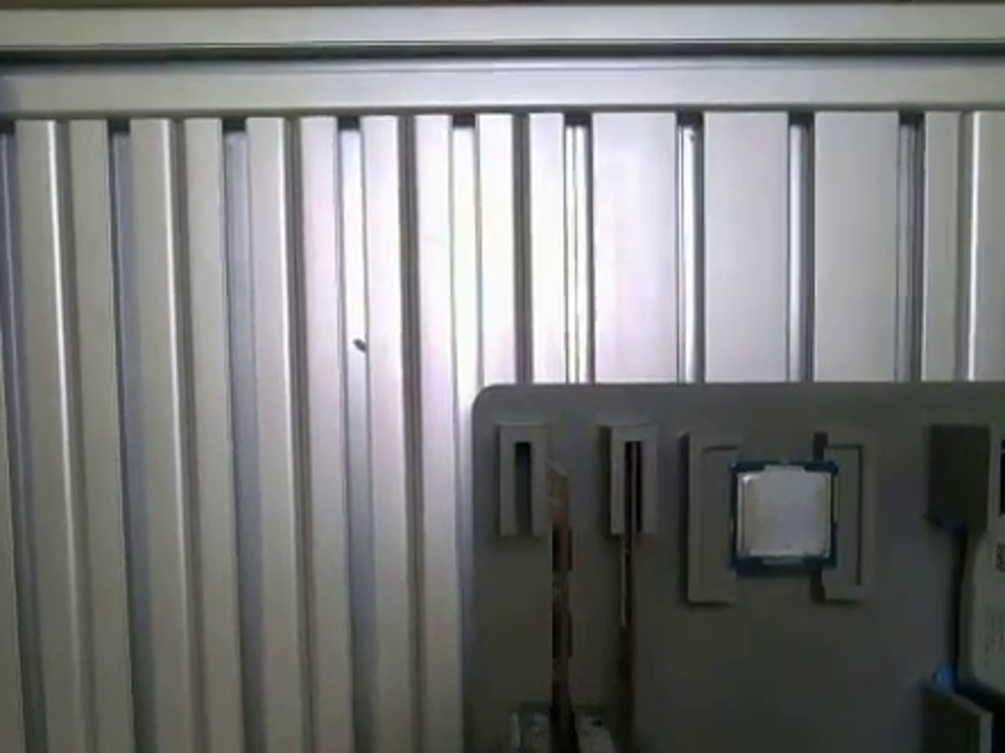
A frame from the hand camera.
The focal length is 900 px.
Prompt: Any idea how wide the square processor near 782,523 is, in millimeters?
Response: 34 mm

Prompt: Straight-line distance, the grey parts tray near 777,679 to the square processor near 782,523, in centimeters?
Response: Roughly 5.8 cm.

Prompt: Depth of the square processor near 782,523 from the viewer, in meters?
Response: The depth is 0.301 m.

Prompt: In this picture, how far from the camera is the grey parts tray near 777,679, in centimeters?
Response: It's roughly 31.6 cm from the lens.

